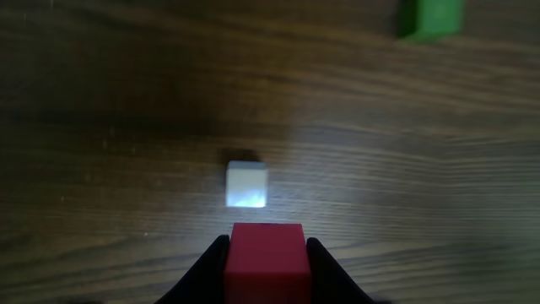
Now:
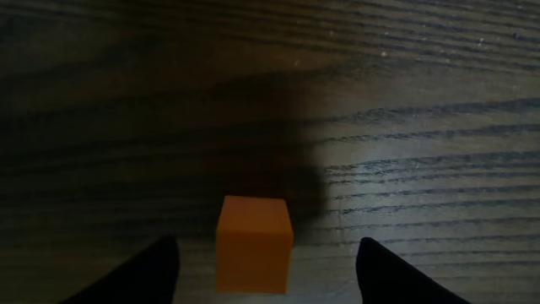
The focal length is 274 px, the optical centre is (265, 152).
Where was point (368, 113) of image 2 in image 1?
[144, 261]
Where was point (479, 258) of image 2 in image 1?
out of view
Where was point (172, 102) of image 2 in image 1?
[38, 264]
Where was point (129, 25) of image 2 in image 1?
[13, 231]
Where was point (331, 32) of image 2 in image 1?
[117, 227]
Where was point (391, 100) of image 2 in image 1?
[155, 254]
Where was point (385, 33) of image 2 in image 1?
[144, 225]
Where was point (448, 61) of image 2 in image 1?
[180, 235]
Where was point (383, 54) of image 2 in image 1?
[145, 234]
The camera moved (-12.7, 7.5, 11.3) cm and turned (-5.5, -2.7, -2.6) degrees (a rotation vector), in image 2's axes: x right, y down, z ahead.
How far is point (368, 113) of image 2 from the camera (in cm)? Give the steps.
Match in image 1: (144, 261)
Lens distortion: small
With the camera's turn undone = (144, 261) rotated by (5.5, 2.7, 2.6) degrees = (159, 225)
Shift in x = 159 - 368 = -209 px
Pixels from centre = 159 - 265 = -106 px
Depth = (focal length * move right - pixels from centre * move ahead) / shift = (274 * (-12.7) - (-106) * 11.3) / (-209) = (-3479.8 - (-1197.8)) / (-209) = -2282 / (-209) = 10.9 cm
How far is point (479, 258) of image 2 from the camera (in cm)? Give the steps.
Match in image 1: out of view, so can't triangulate
Depth by eye ≈ 12.7 cm
